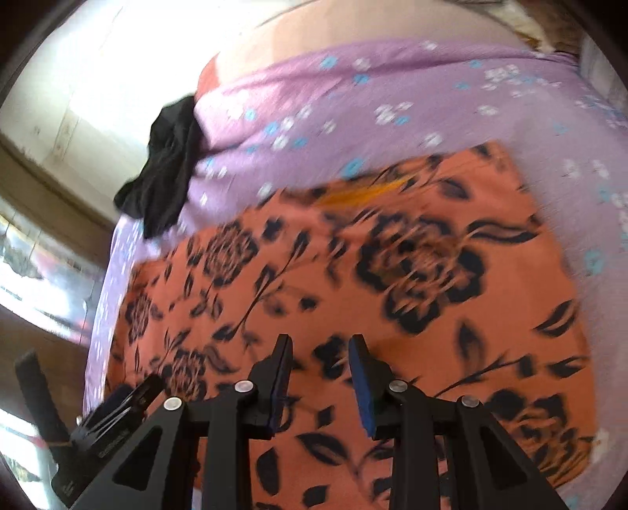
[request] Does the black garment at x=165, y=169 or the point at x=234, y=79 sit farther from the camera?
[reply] the black garment at x=165, y=169
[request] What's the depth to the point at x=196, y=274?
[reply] 235 mm
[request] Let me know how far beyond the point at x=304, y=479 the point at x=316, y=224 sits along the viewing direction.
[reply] 75 mm
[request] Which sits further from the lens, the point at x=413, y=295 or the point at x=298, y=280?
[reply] the point at x=298, y=280
